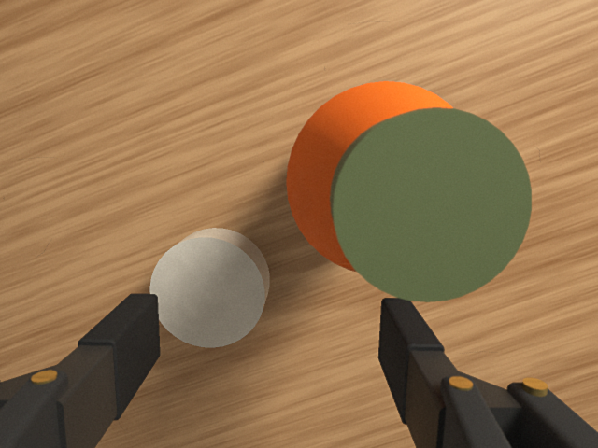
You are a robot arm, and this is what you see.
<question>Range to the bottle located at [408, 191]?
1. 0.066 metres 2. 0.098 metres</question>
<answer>1. 0.066 metres</answer>
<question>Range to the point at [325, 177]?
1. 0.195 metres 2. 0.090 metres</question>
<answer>2. 0.090 metres</answer>
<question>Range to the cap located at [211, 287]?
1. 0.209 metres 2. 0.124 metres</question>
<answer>1. 0.209 metres</answer>
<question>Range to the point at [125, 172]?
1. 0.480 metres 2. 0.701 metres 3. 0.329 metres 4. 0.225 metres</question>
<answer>4. 0.225 metres</answer>
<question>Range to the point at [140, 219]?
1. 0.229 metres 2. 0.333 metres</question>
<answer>1. 0.229 metres</answer>
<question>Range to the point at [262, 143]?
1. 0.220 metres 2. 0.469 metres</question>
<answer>1. 0.220 metres</answer>
